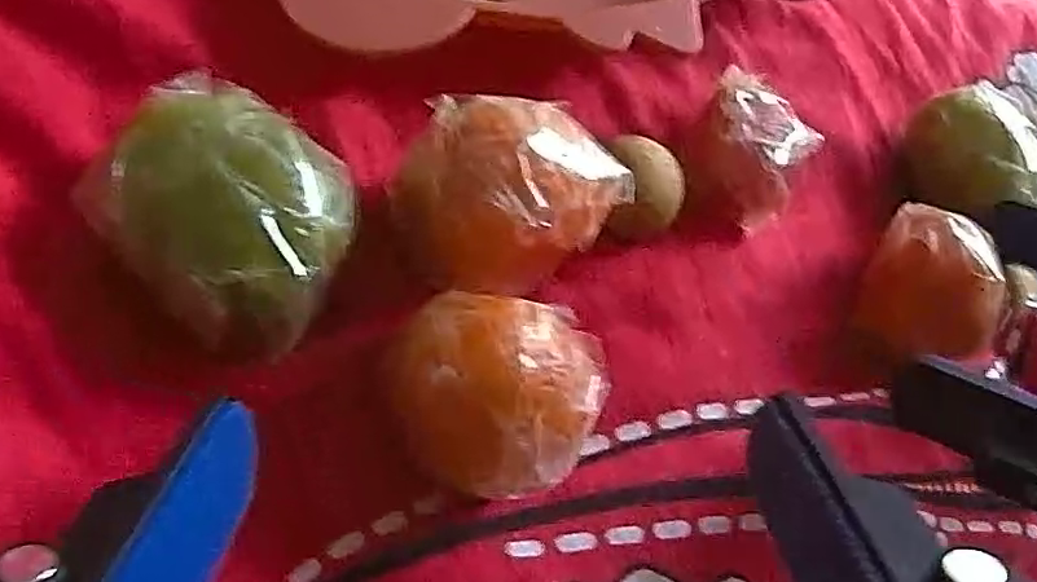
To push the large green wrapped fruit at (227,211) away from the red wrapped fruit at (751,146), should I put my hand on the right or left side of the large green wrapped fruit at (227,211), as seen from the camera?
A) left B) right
B)
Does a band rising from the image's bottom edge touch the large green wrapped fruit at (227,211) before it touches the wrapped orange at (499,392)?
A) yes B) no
B)
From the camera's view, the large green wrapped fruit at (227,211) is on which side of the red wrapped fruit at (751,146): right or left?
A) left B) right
A)
